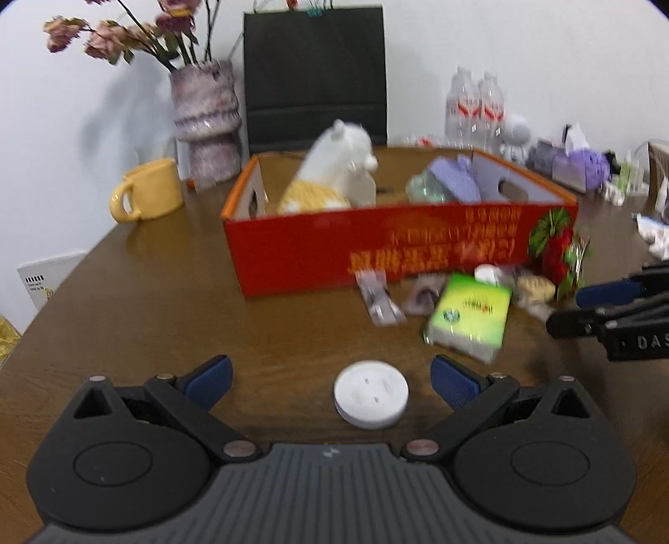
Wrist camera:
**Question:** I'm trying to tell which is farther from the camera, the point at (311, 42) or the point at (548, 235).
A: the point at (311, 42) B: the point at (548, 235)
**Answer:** A

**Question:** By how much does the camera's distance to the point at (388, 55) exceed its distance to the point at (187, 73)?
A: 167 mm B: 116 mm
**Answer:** B

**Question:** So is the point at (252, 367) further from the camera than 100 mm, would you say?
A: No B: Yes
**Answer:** B

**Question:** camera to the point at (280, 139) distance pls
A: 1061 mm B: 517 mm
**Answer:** B

